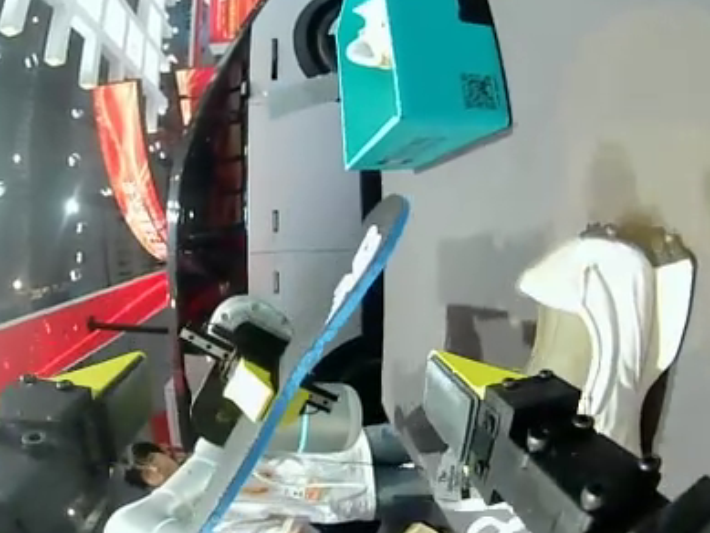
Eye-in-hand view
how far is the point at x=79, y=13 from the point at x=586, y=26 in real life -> It comes to 721.0 cm.
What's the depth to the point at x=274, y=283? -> Depth: 266.3 cm.
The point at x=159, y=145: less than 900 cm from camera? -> yes
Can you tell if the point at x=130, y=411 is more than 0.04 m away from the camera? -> yes
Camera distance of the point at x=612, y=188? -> Looks like 26.4 cm.
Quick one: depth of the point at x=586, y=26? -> I'd estimate 24.3 cm.
